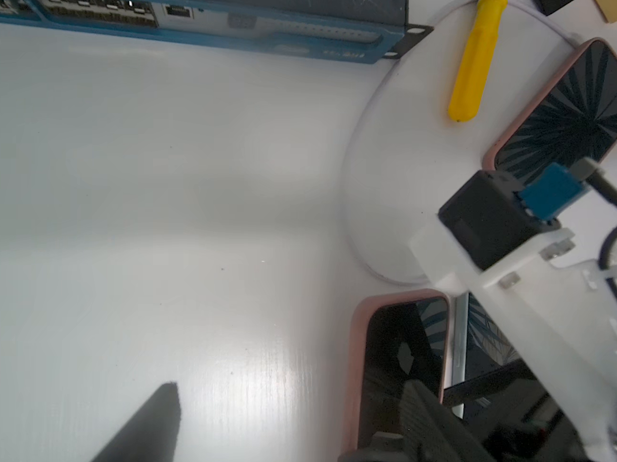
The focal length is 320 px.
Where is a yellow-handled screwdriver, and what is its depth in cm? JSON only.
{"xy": [485, 34], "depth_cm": 23.5}
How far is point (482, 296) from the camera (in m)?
0.12
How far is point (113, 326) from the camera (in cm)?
19.3
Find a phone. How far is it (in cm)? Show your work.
Location: (589, 103)
Opposite edges: (536, 97), (604, 156)
Span in the image = √((604 − 536)² + (156 − 97)²) = 90 px
Actual span ≈ 7.5 cm
Distance from the camera = focal length × actual span / span in the image = 320 × 7.5 / 90 = 26.7 cm
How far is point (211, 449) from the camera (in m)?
0.20
